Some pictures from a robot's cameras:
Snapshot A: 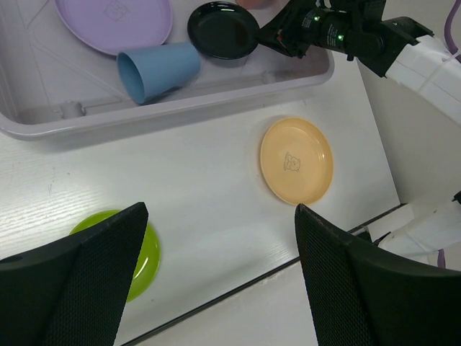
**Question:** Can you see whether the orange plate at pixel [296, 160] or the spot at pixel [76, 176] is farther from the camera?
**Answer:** orange plate at pixel [296, 160]

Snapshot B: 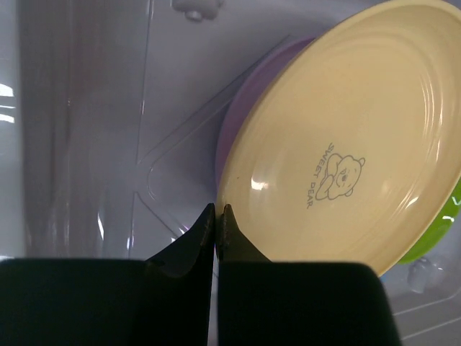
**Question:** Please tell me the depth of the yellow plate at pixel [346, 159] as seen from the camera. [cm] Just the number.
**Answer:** 18.1

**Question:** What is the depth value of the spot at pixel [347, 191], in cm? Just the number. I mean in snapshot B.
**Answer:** 19.5

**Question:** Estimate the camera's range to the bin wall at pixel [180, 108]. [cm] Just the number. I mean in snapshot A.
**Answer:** 43.5

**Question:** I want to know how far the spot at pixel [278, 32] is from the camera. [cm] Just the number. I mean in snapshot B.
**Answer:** 22.4

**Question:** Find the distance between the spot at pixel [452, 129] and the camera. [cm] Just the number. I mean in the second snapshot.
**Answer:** 19.5

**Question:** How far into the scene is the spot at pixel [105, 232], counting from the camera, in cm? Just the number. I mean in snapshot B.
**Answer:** 21.8

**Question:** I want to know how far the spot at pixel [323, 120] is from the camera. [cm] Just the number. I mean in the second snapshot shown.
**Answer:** 15.7

